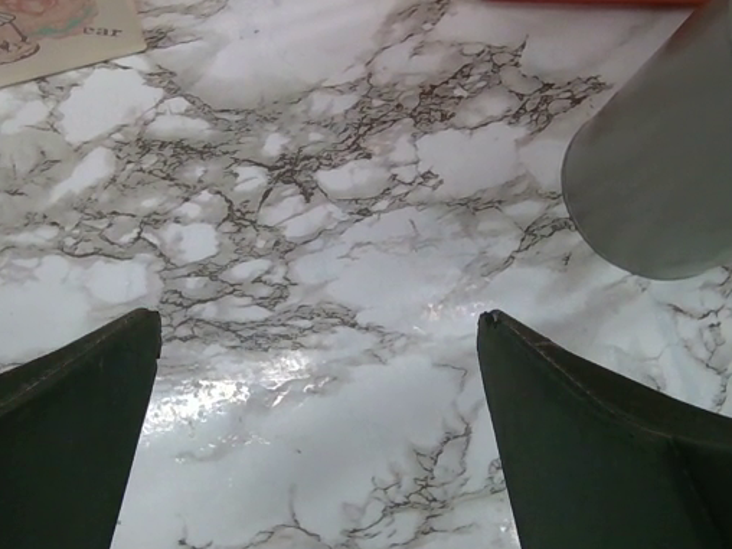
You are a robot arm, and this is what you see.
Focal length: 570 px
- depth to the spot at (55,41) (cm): 29
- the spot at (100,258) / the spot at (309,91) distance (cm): 15
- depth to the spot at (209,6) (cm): 33
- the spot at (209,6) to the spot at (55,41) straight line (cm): 9
